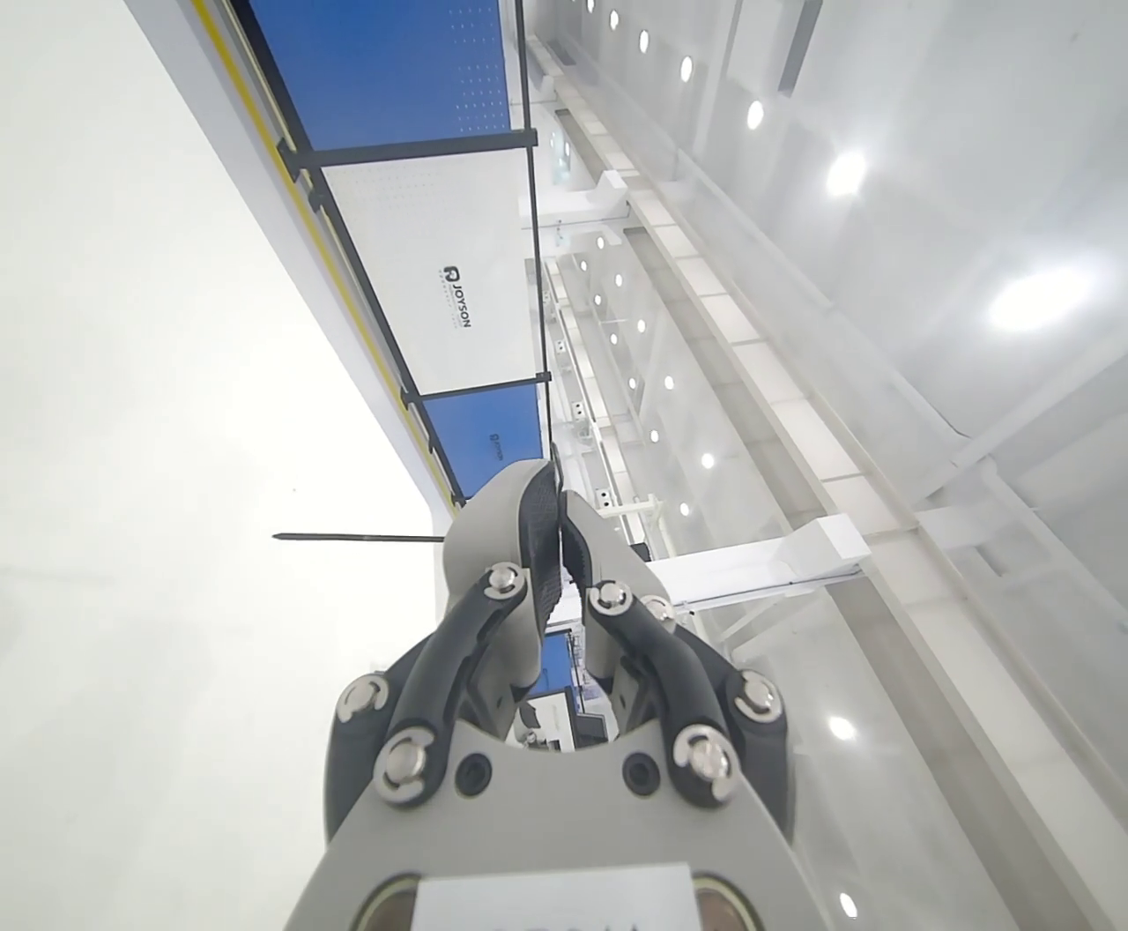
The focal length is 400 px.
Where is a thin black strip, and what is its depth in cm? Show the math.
Location: (523, 137)
Edge pixels: (293, 162), (537, 137)
Apparent size = √((537 − 293)² + (162 − 137)²) = 245 px
True size ≈ 102.8 cm
Depth = focal length × true size ÷ apparent size = 400 × 102.8 ÷ 245 = 167.8 cm
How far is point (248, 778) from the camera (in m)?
0.25
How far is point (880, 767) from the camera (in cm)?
301.9
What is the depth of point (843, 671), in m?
3.36
